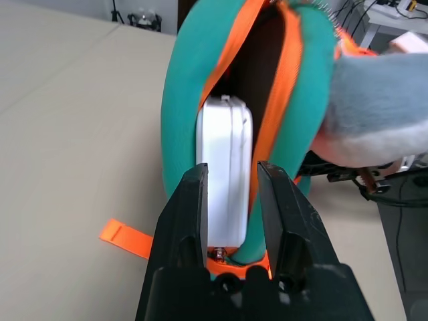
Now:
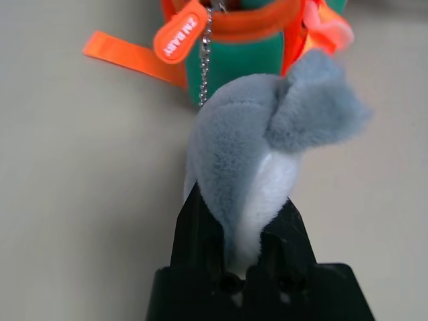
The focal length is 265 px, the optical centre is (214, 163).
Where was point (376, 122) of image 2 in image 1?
hidden
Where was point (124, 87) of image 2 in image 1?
[127, 270]
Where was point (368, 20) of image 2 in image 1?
hidden
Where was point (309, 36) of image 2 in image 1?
hidden
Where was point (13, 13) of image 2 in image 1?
[50, 199]
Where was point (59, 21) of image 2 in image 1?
[83, 208]
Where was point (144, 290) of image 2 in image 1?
out of view
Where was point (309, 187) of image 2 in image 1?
out of view
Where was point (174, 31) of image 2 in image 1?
hidden
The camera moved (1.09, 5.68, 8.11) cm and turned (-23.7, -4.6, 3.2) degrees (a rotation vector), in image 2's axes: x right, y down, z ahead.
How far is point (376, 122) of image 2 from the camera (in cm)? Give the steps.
Same point in image 1: hidden, so can't triangulate
Depth ≈ 21.5 cm
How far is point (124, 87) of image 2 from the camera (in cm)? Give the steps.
Same point in image 1: (127, 270)
Lens distortion: small
Without the rotation = (127, 270) rotated by (23.7, 4.6, -3.2) degrees = (158, 158)
Disparity in y = 158 - 87 = 71 px
Pixels from centre = 158 - 163 = -5 px
Depth = (focal length × move down - pixels from centre × move ahead) / disparity = (265 × 5.68 - (-5) × 8.11) / 71 = (1505.2 - (-40.55)) / 71 = 1545.75 / 71 = 21.8 cm
